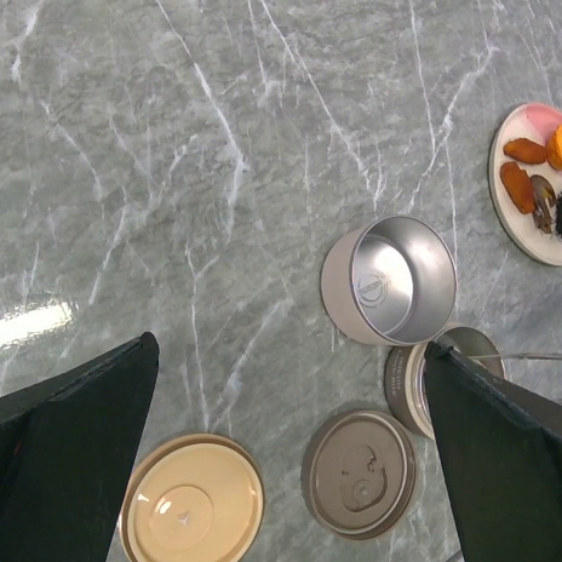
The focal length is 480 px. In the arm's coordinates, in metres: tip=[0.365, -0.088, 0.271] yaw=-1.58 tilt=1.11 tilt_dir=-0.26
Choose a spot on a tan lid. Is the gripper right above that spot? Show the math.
Tan lid: pixel (190, 517)
Going straight down, the gripper lands at: (160, 362)
Gap right in the picture ≈ 0.029 m
Gap up in the picture ≈ -0.119 m
Picture right, in the arm's axes = (cos(yaw), sin(yaw)) = (cos(-1.58), sin(-1.58)) = (-0.009, -1.000)
Picture up, in the arm's axes = (-sin(yaw), cos(yaw)) = (1.000, -0.009)
Move = gap right × picture right + gap up × picture up = 0.029 × (-0.009, -1.000) + (-0.119) × (1.000, -0.009) = (-0.119, -0.028) m
New position = tip + move = (0.365, -0.088) + (-0.119, -0.028) = (0.246, -0.116) m
Length of the move = √((-0.119)² + (-0.028)²) = 0.122 m
Lined up (within 0.02 m)? 0.122 ≥ 0.02, so no
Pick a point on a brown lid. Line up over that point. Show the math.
Brown lid: pixel (360, 457)
Going straight down, the gripper lands at: (160, 362)
Gap right in the picture ≈ 0.186 m
Gap up in the picture ≈ -0.084 m
Picture right, in the arm's axes = (cos(yaw), sin(yaw)) = (cos(-1.58), sin(-1.58)) = (-0.009, -1.000)
Picture up, in the arm's axes = (-sin(yaw), cos(yaw)) = (1.000, -0.009)
Move = gap right × picture right + gap up × picture up = 0.186 × (-0.009, -1.000) + (-0.084) × (1.000, -0.009) = (-0.086, -0.185) m
New position = tip + move = (0.365, -0.088) + (-0.086, -0.185) = (0.279, -0.273) m
Length of the move = √((-0.086)² + (-0.185)²) = 0.204 m
Already lined up (within 0.02 m)? 0.204 ≥ 0.02, so no
